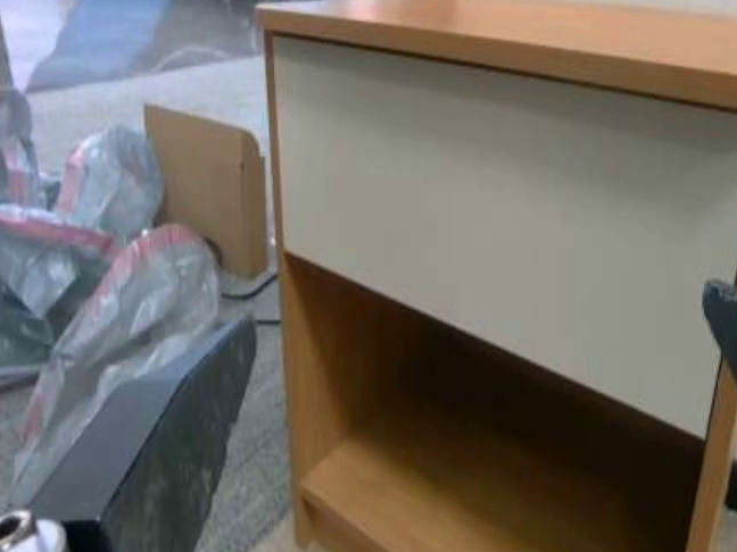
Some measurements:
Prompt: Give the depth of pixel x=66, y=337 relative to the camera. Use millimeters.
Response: 801 millimeters

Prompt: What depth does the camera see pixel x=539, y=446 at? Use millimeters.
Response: 655 millimeters

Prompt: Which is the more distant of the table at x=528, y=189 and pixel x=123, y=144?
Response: Pixel x=123, y=144

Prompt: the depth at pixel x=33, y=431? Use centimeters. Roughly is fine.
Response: 74 centimeters

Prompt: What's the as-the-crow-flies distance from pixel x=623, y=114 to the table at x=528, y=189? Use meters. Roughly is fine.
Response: 0.08 meters

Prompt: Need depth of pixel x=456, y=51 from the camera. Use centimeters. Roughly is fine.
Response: 35 centimeters

